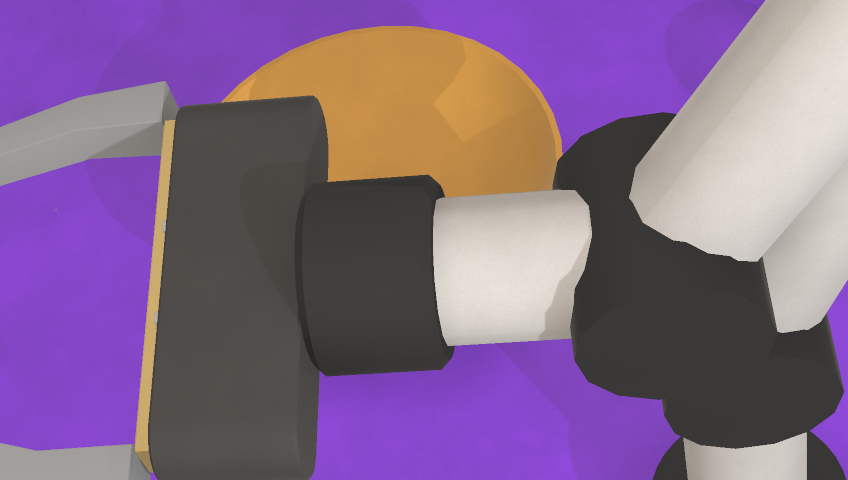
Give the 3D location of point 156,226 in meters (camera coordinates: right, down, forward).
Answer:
(-0.089, -0.004, 0.652)

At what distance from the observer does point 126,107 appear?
2.218 feet

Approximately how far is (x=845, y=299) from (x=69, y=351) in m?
0.371

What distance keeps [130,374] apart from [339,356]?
0.342 meters

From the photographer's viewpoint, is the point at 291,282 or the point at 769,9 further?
the point at 291,282

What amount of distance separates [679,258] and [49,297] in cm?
46.9

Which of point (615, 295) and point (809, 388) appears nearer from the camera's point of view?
point (615, 295)

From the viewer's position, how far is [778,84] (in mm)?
554

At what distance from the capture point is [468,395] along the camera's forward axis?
0.905m

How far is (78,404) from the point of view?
93.7cm

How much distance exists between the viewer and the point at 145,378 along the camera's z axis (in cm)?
62.4

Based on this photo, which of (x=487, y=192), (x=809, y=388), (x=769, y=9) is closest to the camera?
(x=769, y=9)

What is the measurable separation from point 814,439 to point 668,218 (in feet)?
0.877

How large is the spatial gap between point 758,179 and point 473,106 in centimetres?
40.9

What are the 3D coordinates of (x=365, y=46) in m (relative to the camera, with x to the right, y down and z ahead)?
(-0.029, -0.097, 0.979)

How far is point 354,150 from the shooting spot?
98.9 centimetres

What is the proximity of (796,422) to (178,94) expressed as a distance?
1.484 feet

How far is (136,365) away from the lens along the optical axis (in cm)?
94.4

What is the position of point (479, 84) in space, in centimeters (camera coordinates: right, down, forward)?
(2.7, -7.7, 96.5)

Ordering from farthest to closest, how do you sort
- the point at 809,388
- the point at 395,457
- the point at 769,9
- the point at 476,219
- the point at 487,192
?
the point at 487,192 → the point at 395,457 → the point at 809,388 → the point at 476,219 → the point at 769,9

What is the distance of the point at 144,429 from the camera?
61.5 cm

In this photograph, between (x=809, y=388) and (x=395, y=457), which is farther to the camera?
(x=395, y=457)

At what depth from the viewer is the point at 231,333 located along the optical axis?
619mm
